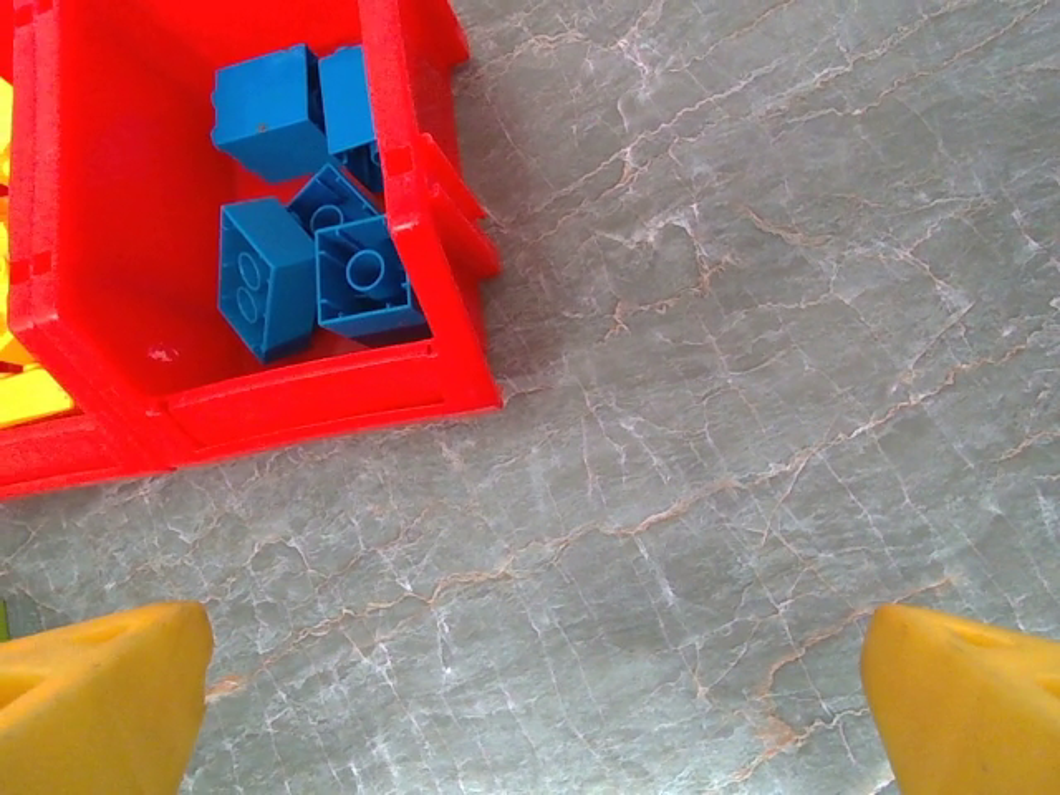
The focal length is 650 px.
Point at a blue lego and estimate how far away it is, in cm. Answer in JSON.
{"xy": [267, 302], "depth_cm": 21.2}
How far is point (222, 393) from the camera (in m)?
0.20
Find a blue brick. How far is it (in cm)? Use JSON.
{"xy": [366, 298], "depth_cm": 21.5}
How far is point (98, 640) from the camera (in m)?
0.08
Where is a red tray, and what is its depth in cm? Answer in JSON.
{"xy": [120, 189], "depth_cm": 20.9}
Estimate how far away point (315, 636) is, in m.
0.23
